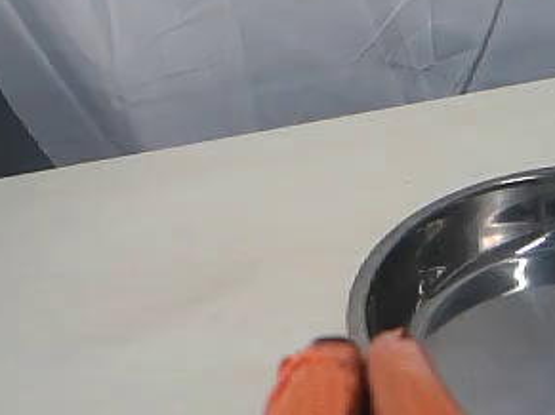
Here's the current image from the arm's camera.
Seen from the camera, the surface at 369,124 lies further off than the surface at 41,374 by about 8.6 inches.
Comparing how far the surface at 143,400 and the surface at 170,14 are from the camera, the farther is the surface at 170,14.
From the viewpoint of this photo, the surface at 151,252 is 23.7 inches away.
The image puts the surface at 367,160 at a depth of 26.2 inches.
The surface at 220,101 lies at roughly 32.6 inches from the camera.
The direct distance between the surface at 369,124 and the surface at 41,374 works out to 12.9 inches.
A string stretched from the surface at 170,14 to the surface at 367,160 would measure 9.2 inches.
